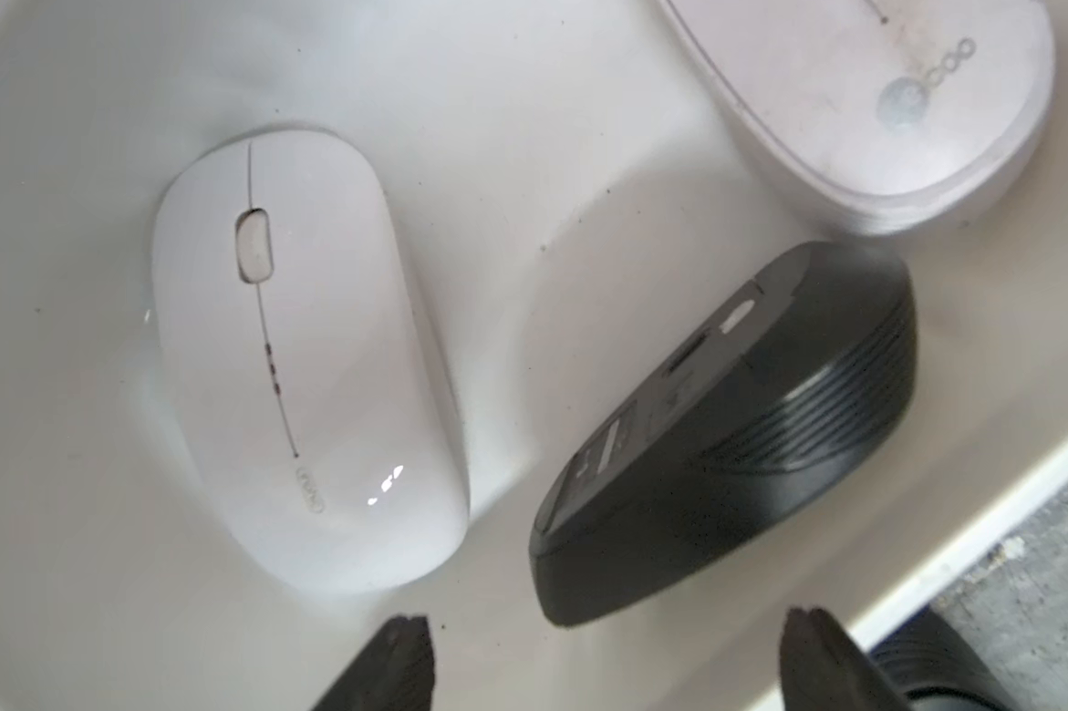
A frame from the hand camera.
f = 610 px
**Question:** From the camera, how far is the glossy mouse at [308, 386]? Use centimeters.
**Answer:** ~13.4 centimeters

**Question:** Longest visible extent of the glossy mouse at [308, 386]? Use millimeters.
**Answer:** ~103 millimeters

